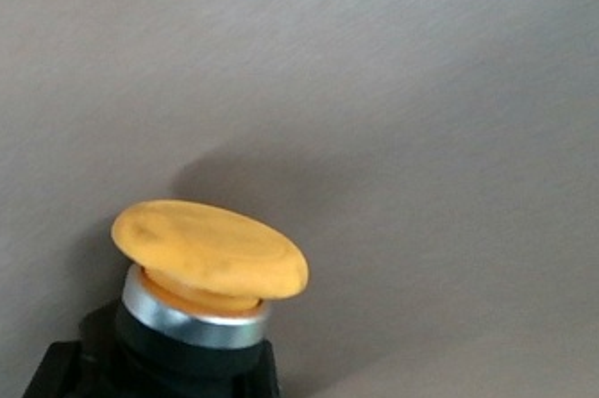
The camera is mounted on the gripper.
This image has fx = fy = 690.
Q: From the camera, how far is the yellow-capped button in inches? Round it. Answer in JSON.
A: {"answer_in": 5}
